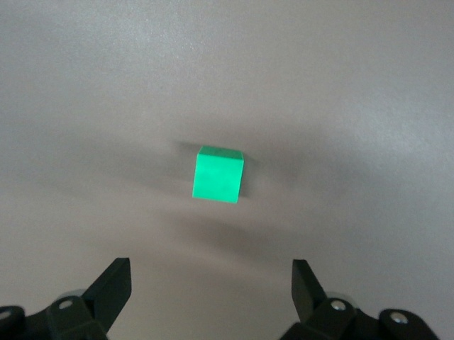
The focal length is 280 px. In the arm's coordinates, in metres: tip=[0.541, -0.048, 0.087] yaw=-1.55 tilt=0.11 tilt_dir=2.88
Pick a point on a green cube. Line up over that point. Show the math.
Green cube: pixel (219, 176)
Going straight down, the gripper lands at: (219, 227)
Offset right in the image ≈ 0.003 m
Offset up in the image ≈ 0.053 m
Image right, in the arm's axes = (cos(yaw), sin(yaw)) = (cos(-1.55), sin(-1.55)) = (0.021, -1.000)
Image up, in the arm's axes = (-sin(yaw), cos(yaw)) = (1.000, 0.021)
Move = offset right * image right + offset up * image up = 0.003 * (0.021, -1.000) + 0.053 * (1.000, 0.021) = (0.053, -0.002) m
Goal = tip + move = (0.541, -0.048) + (0.053, -0.002) = (0.594, -0.050) m
Distance to move = sqrt(0.053^2 + (-0.002)^2) = 0.053 m
Lined up before the move (within 0.02 m)? 0.053 >= 0.02, so no
